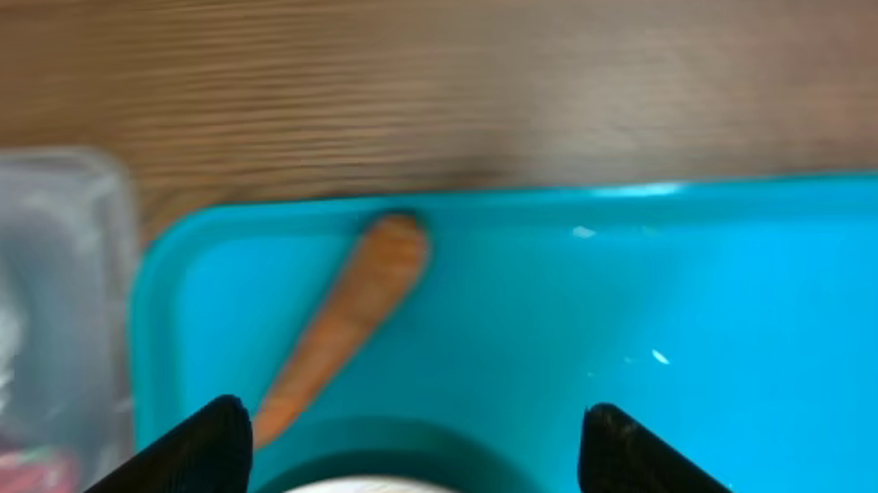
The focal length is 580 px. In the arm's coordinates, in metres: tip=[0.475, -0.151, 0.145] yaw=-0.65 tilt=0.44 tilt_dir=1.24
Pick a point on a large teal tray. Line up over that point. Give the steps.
Large teal tray: pixel (760, 309)
Where the gripper would land: (466, 291)
Gap right in the picture: about 0.112 m
Gap up in the picture: about -0.002 m
Picture right, in the arm's axes = (cos(yaw), sin(yaw)) = (cos(-0.65), sin(-0.65)) = (0.796, -0.605)
Picture up, in the arm's axes = (-sin(yaw), cos(yaw)) = (0.605, 0.796)
Move = gap right * picture right + gap up * picture up = 0.112 * (0.796, -0.605) + (-0.002) * (0.605, 0.796) = (0.088, -0.069) m
New position = tip + move = (0.475, -0.151) + (0.088, -0.069) = (0.563, -0.220) m
Length of the move = sqrt(0.088^2 + (-0.069)^2) = 0.112 m
Lined up already (within 0.02 m)? 0.112 >= 0.02, so no
